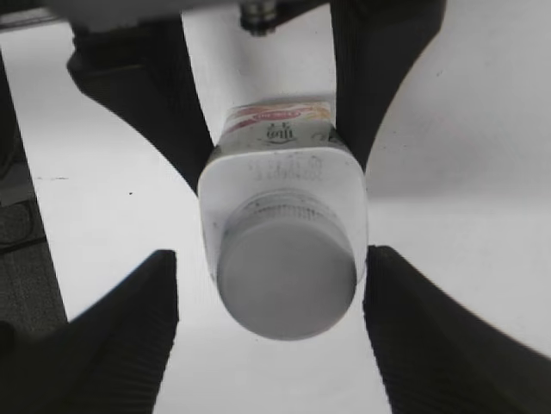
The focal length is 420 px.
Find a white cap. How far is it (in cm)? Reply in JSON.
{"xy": [286, 278], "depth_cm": 11.3}
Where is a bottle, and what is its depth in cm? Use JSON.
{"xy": [284, 197], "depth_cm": 12.2}
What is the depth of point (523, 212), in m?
0.243
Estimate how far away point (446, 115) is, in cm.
22.6
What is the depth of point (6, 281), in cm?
122.6
